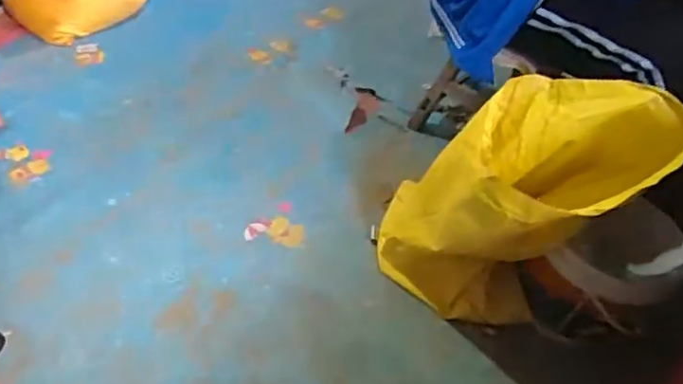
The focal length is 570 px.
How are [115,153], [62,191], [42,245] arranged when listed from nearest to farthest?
1. [42,245]
2. [62,191]
3. [115,153]

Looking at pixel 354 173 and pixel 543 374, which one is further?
pixel 354 173

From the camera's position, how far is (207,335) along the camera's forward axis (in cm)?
89.1

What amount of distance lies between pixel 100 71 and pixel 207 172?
0.429 m

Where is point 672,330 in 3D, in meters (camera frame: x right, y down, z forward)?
(0.456, 0.192, 0.871)

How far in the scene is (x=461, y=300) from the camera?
0.986 meters

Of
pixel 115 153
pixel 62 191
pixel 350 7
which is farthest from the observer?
pixel 350 7

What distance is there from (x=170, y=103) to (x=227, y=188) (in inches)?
11.92

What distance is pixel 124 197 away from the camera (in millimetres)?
1068

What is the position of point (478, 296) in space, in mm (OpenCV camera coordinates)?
(220, 169, 974)

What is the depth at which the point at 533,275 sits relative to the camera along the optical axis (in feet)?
3.042

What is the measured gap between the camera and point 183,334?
2.898 feet

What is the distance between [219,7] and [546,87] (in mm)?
1057

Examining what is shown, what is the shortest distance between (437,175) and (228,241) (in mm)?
389

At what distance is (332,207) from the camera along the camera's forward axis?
1.129 meters

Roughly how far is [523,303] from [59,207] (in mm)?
825

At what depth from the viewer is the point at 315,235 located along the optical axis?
1.069 meters

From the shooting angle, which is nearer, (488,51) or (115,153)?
(488,51)

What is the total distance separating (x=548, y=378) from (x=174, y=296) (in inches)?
23.70

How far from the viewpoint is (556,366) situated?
0.934m

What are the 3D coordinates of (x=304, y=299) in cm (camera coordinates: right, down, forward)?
(-6.4, 17.8, 95.6)

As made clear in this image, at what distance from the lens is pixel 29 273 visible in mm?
884

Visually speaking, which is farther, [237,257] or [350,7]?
[350,7]
